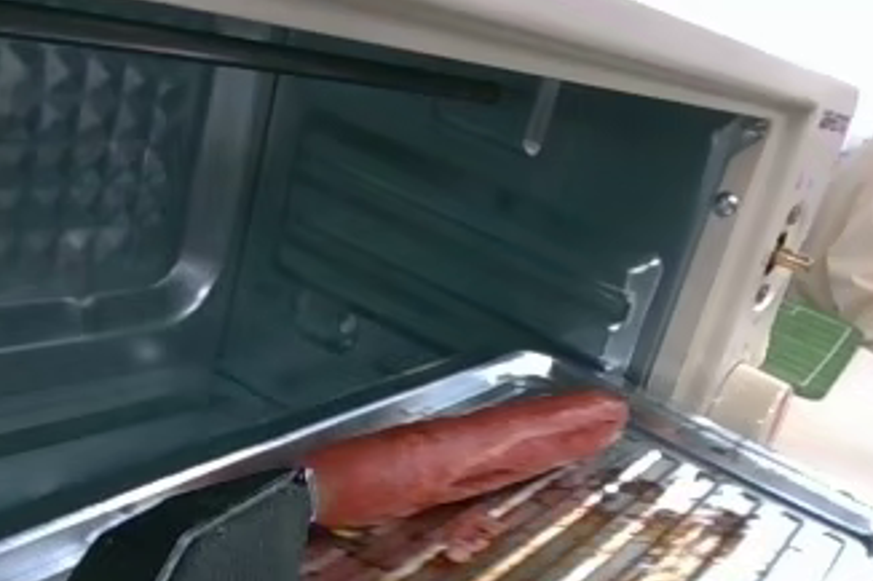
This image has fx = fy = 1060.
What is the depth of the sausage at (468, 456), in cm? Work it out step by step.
Physical size ≈ 2.2 cm
Opposite edges: (458, 416), (478, 494)
Apparent size = √((478 - 458)² + (494 - 416)²) = 81 px
Distance = focal length · physical size / apparent size = 1060 · 2.2 / 81 = 28.8 cm
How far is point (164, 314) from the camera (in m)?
0.405
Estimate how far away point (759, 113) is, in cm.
32.0
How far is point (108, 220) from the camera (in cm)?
37.1
